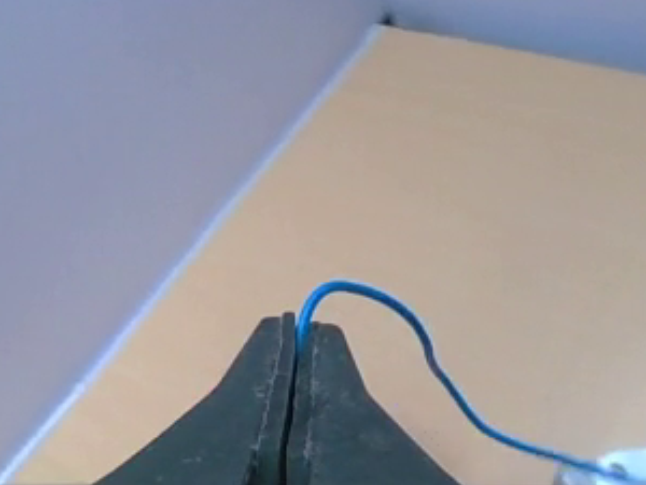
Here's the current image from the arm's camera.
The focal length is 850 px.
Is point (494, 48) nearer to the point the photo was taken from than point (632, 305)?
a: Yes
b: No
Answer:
b
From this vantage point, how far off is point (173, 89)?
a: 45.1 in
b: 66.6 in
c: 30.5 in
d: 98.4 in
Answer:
c
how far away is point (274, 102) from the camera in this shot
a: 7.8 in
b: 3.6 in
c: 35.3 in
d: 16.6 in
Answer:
c
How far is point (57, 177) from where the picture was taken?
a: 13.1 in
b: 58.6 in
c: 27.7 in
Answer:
c
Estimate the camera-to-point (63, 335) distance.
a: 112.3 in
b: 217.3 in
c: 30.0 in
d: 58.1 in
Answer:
c
